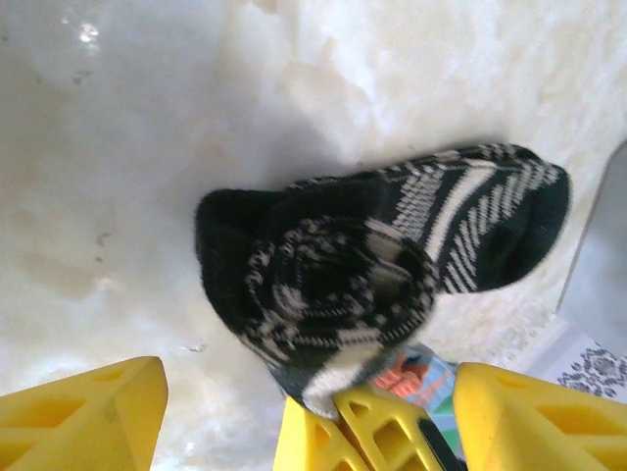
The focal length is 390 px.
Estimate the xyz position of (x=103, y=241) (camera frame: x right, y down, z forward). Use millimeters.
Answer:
(-49, 1, 92)

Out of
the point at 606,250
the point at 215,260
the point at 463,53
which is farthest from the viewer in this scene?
the point at 606,250

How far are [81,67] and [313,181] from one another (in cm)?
6.5

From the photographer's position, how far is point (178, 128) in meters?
0.09

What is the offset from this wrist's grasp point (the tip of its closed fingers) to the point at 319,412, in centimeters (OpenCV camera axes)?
(0.3, 2.1, 2.9)

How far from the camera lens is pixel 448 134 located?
0.482 feet

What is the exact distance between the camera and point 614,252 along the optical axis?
33.3 cm

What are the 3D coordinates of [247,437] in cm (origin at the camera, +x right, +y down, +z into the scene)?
(-3.0, 10.1, 19.5)

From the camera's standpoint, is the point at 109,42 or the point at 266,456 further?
the point at 266,456

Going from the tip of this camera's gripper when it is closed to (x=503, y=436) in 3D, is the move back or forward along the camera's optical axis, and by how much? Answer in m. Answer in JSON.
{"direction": "back", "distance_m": 0.021}

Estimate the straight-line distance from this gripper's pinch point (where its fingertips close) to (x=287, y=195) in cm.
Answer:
4.8

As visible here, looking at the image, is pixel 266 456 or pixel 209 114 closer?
pixel 209 114

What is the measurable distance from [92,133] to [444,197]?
118 millimetres

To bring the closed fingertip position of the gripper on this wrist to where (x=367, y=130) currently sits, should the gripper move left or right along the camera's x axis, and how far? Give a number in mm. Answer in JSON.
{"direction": "right", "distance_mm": 18}

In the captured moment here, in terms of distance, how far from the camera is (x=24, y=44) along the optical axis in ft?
0.21

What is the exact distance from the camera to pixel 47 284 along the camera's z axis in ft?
0.30

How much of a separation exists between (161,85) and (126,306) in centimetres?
6.1

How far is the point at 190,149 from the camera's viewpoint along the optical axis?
92 millimetres

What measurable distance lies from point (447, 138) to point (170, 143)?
10.6 cm

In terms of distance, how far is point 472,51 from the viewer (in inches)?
5.06

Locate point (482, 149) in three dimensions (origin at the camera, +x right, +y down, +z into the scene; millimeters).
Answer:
(70, -35, 152)

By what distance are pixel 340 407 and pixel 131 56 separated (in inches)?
4.50

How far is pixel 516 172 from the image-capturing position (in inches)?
5.99

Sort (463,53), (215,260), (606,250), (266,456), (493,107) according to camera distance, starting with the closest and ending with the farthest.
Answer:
(215,260) < (463,53) < (493,107) < (266,456) < (606,250)

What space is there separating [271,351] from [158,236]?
0.04 m

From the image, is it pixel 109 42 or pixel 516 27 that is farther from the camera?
pixel 516 27

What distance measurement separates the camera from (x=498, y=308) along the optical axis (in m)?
0.33
